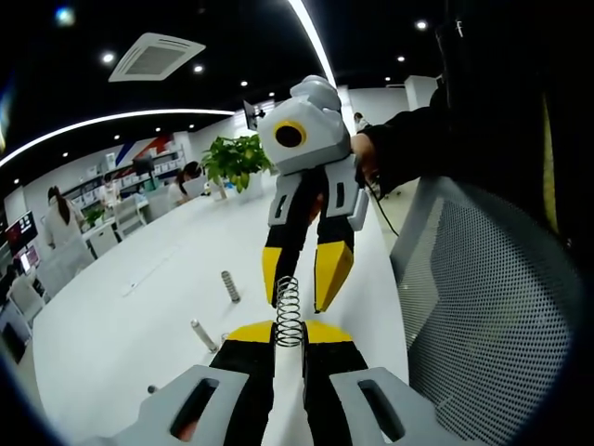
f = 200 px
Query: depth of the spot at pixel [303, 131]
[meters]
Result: Roughly 0.147 m from the viewpoint.
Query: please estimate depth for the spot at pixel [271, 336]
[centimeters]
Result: The camera is 8.5 cm from the spot at pixel [271, 336].
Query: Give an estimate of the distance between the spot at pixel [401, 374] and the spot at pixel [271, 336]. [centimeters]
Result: I'd say 16.9 cm.
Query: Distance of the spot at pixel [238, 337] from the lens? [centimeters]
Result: About 8.0 cm from the camera.
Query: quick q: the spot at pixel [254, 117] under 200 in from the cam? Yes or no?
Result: Yes.
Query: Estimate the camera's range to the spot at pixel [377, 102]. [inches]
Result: Roughly 164.0 in.
